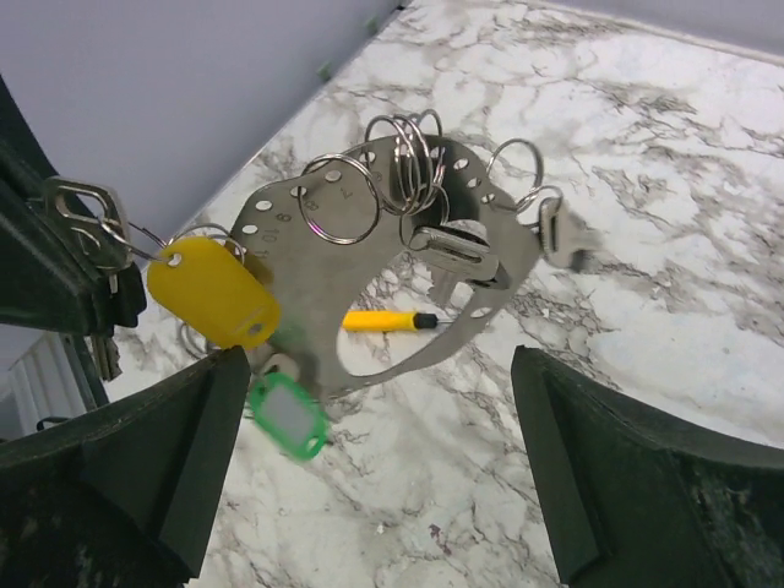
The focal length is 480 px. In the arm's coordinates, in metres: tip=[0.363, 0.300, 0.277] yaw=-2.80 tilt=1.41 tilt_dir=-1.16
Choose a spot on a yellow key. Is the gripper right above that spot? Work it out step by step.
Yellow key: pixel (205, 287)
Where the gripper would land: (518, 484)
Gap right in the image ≈ -0.028 m
Gap up in the image ≈ 0.008 m
Image right, in the arm's axes = (cos(yaw), sin(yaw)) = (cos(-2.80), sin(-2.80)) = (-0.942, -0.335)
Image up, in the arm's axes = (-sin(yaw), cos(yaw)) = (0.335, -0.942)
Move = gap right × image right + gap up × image up = -0.028 × (-0.942, -0.335) + 0.008 × (0.335, -0.942) = (0.029, 0.002) m
Target = tip + move = (0.363, 0.300) + (0.029, 0.002) = (0.392, 0.302) m
Distance to move = √(0.029² + 0.002²) = 0.029 m
Lined up (within 0.02 m)? 0.029 ≥ 0.02, so no
